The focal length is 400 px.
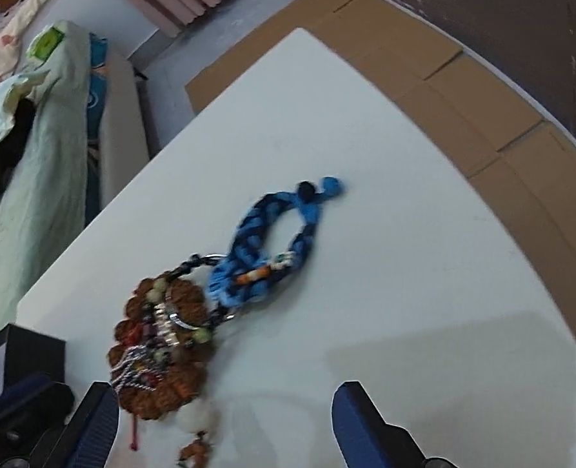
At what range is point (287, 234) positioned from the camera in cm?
22.2

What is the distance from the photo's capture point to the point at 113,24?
56.78 inches

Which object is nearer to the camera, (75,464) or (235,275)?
(75,464)

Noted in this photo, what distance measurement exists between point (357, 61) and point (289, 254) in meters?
0.858

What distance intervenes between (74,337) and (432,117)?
72.0 centimetres

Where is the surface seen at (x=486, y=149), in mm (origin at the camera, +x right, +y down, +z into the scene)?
(362, -160, 646)

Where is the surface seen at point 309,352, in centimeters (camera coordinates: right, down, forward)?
(1.1, 5.5, 18.3)

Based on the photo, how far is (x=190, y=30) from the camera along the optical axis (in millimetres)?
1574

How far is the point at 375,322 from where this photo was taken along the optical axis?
17.1 centimetres

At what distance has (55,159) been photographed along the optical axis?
66.7cm

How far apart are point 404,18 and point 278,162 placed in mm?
885

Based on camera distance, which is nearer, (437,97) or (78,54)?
(437,97)

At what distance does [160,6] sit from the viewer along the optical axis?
1.374m

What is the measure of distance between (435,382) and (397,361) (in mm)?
19

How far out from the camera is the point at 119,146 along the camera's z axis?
36.55 inches

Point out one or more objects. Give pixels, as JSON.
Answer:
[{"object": "blue bracelet", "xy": [267, 250]}]

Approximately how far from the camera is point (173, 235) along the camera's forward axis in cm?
27.9

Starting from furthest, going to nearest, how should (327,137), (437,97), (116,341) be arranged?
(437,97), (116,341), (327,137)
